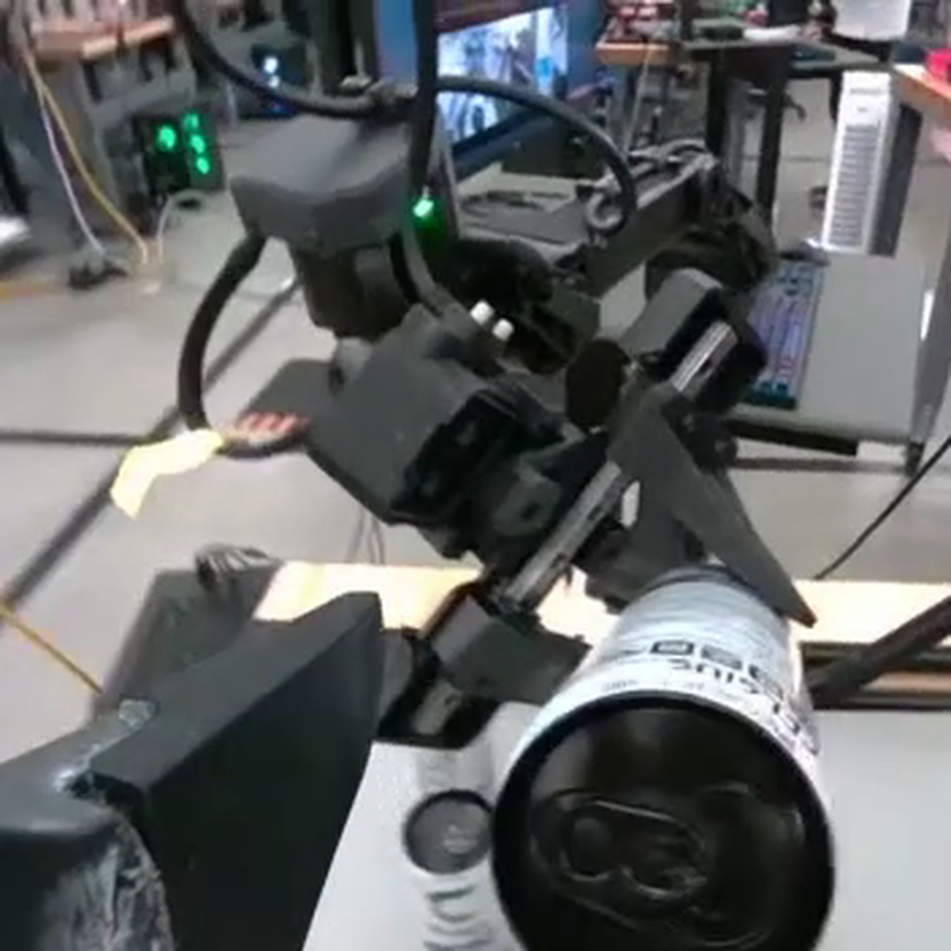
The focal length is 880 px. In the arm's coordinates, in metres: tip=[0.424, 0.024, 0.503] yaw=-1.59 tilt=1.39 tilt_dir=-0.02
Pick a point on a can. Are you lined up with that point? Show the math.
Can: at (665, 862)
Spot straight below the gripper: (668, 871)
Offset right in the picture ≈ 0.000 m
Offset up in the picture ≈ 0.003 m
Picture right, in the arm's axes = (cos(yaw), sin(yaw)) = (cos(-1.59), sin(-1.59)) = (-0.019, -1.000)
Picture up, in the arm's axes = (-sin(yaw), cos(yaw)) = (1.000, -0.019)
Move = offset right * picture right + offset up * picture up = 0.000 * (-0.019, -1.000) + 0.003 * (1.000, -0.019) = (0.003, 0.000) m
Goal = tip + move = (0.424, 0.024) + (0.003, 0.000) = (0.427, 0.024) m
Length of the move = sqrt(0.003^2 + 0.000^2) = 0.003 m
Lined up (within 0.02 m)? 0.003 < 0.02, so yes
